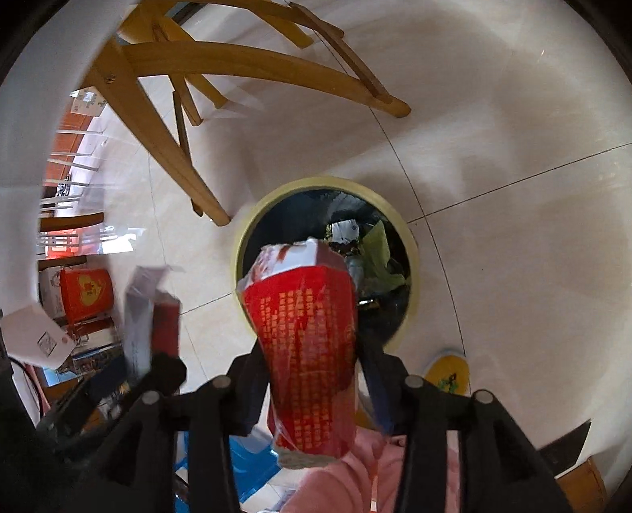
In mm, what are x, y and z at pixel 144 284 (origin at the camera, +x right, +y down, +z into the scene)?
(-87, 13, 102)

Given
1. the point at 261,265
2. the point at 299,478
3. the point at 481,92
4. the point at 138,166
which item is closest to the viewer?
the point at 261,265

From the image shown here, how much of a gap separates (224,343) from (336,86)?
683mm

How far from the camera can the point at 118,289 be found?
3.043 feet

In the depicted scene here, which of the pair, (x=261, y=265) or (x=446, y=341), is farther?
(x=446, y=341)

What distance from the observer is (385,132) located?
457mm

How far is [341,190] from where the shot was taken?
0.26 meters

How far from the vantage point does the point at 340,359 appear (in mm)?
95

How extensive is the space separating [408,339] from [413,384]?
0.45m

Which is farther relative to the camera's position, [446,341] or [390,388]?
[446,341]

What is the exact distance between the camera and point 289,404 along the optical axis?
8.5 centimetres

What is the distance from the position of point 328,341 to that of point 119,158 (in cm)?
141.4

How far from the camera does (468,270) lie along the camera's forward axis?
1.365ft

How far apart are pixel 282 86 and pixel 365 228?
0.45 metres

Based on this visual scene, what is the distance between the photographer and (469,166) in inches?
15.68

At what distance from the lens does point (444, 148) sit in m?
0.41

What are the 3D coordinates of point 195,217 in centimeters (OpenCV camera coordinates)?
(-35.9, -12.1, 66.3)

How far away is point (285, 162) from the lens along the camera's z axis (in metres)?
0.55

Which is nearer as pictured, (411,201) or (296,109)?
(411,201)

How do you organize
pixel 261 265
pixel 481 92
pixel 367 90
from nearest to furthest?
pixel 261 265
pixel 367 90
pixel 481 92

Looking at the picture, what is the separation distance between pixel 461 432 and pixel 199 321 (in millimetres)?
769

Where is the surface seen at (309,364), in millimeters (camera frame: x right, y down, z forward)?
(-3, 43, 90)

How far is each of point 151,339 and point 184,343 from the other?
0.78 meters
